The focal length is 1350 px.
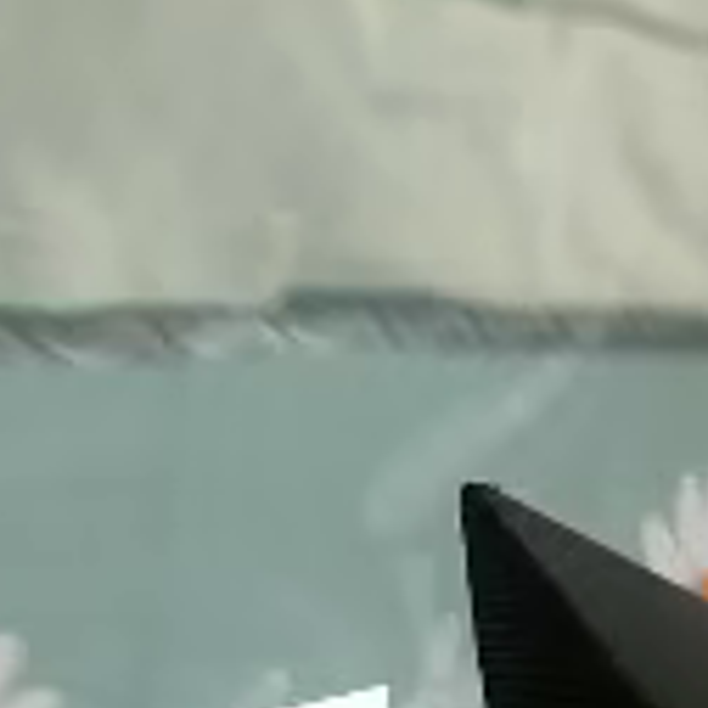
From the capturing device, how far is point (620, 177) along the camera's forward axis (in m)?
0.404

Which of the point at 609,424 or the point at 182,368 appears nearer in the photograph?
the point at 182,368

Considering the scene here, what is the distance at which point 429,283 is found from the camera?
35.8 centimetres

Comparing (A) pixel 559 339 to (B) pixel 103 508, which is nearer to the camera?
(B) pixel 103 508

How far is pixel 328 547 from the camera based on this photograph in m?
0.350

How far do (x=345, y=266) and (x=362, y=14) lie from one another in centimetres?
6.2

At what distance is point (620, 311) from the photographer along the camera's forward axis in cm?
41.6

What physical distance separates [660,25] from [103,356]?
0.207 m

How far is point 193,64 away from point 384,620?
16.1cm

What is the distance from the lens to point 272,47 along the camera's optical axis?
30.9cm

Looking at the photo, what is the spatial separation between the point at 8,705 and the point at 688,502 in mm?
253

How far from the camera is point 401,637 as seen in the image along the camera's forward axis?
0.375 m

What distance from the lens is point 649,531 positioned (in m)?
0.447

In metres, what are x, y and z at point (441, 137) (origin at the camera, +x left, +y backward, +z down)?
(-0.022, -0.351, -0.056)

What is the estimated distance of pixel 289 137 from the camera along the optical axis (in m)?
0.318

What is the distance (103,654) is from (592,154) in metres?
0.198

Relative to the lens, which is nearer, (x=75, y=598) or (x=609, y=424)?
(x=75, y=598)

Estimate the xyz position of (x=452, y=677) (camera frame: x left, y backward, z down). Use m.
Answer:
(-0.028, -0.392, 0.092)

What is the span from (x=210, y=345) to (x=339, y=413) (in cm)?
4.7

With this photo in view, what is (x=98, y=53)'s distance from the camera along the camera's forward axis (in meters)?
0.278

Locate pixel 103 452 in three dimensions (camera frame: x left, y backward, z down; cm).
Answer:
(5.5, -29.6, 2.2)
